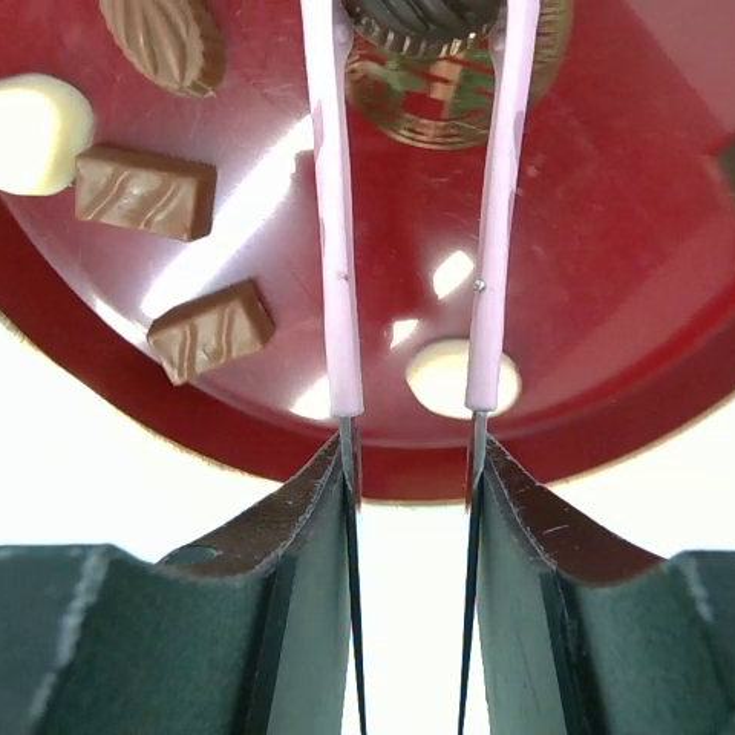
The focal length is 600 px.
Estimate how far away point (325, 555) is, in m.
0.076
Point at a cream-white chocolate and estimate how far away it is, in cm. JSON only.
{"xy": [19, 130], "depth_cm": 15.7}
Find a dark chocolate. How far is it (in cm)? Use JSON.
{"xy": [147, 192], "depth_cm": 16.5}
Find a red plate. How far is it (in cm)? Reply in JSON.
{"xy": [651, 299], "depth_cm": 21.1}
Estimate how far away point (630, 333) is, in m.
0.215
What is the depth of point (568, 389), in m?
0.222
